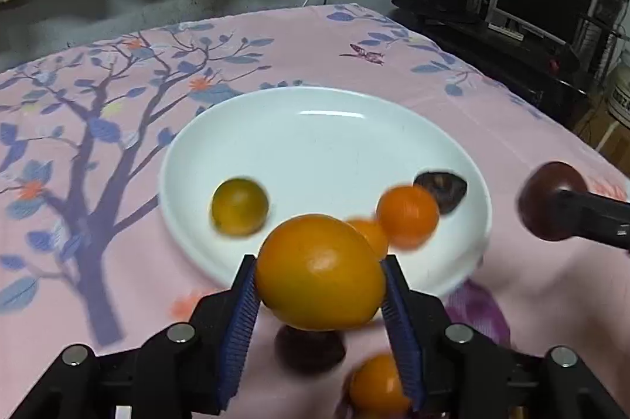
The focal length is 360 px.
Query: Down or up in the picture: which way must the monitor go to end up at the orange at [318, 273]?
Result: down
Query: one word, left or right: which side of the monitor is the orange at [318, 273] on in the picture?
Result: left
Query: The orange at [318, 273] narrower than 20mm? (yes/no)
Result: no
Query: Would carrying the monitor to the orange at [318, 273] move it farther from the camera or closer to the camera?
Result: closer
